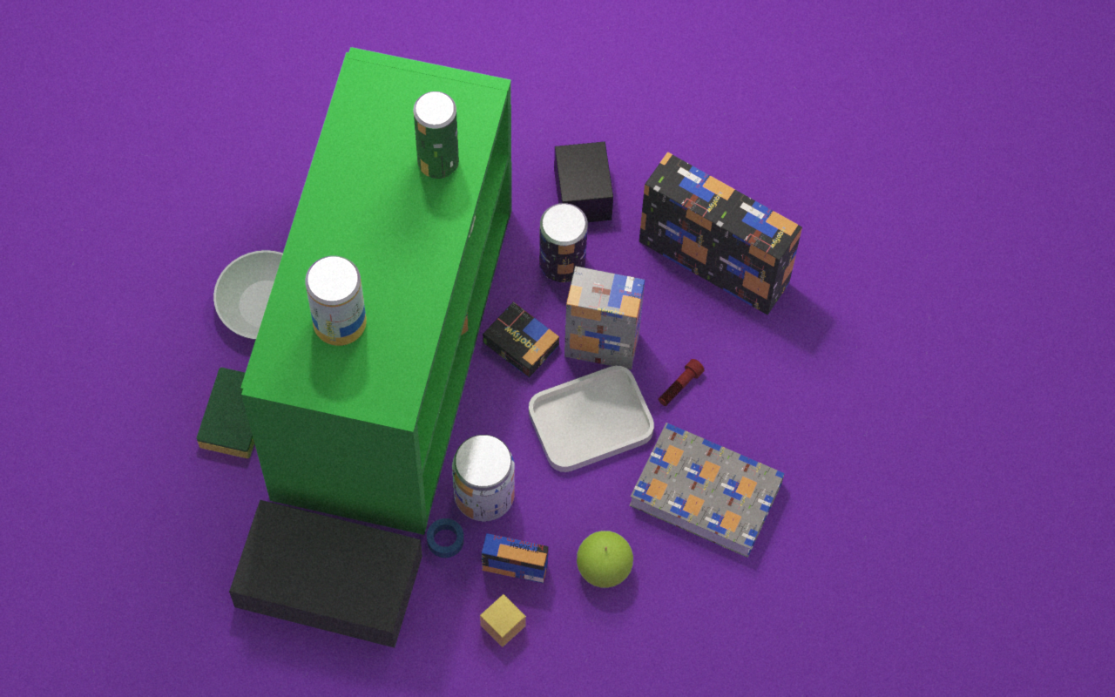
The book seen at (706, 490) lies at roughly 10.3 feet from the camera.
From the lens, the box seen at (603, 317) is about 10.3 feet away.
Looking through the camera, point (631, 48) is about 11.4 feet away.
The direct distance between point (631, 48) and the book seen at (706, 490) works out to 2.4 feet.
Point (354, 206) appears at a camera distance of 9.7 feet.
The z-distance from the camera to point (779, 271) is 10.4 feet.
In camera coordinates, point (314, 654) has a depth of 10.1 feet.
